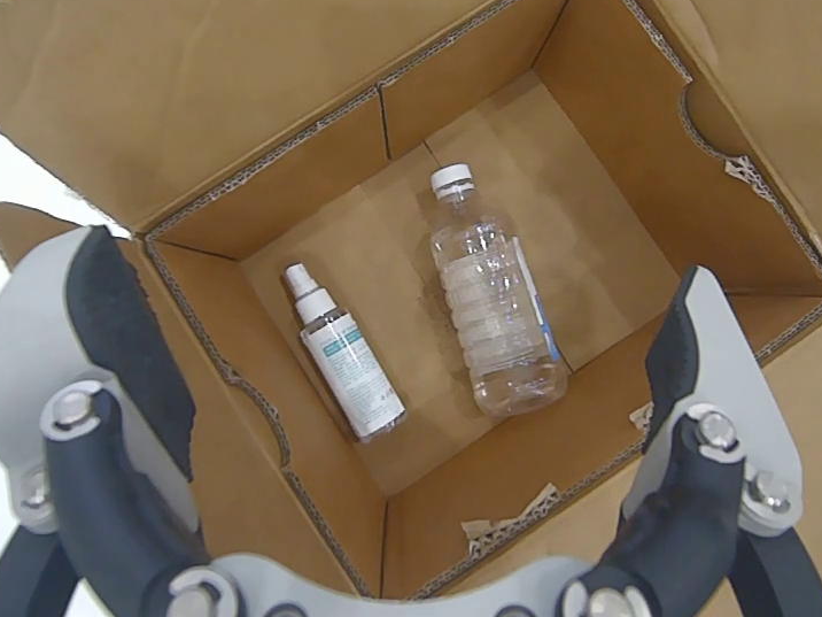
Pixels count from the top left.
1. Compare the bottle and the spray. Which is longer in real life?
the bottle
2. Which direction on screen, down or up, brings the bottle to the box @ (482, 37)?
up
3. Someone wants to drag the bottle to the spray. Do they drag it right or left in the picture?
left
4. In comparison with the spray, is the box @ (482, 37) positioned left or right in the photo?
right
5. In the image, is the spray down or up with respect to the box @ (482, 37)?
down
